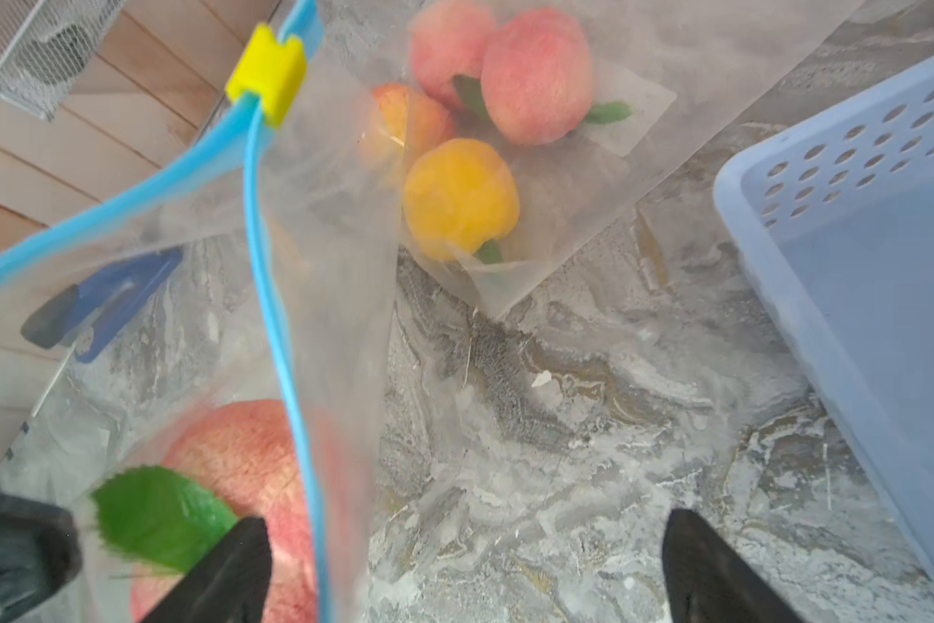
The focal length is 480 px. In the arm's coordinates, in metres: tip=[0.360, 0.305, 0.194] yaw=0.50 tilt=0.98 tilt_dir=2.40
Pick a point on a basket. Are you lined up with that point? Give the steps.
Basket: pixel (913, 205)
Where the gripper would land, going straight down: (618, 529)
Offset right in the picture ~ 0.157 m
Offset up in the picture ~ 0.134 m
Picture right, in the arm's axes = (cos(yaw), sin(yaw)) = (cos(0.50), sin(0.50)) = (0.878, 0.479)
Picture up, in the arm's axes = (-sin(yaw), cos(yaw)) = (-0.479, 0.878)
Move = offset right * picture right + offset up * picture up = 0.157 * (0.878, 0.479) + 0.134 * (-0.479, 0.878) = (0.074, 0.193) m
Target = tip + move = (0.360, 0.305) + (0.074, 0.193) = (0.434, 0.498) m
Length of the move = sqrt(0.074**2 + 0.193**2) = 0.207 m
Lined up (within 0.02 m)? 0.207 >= 0.02, so no
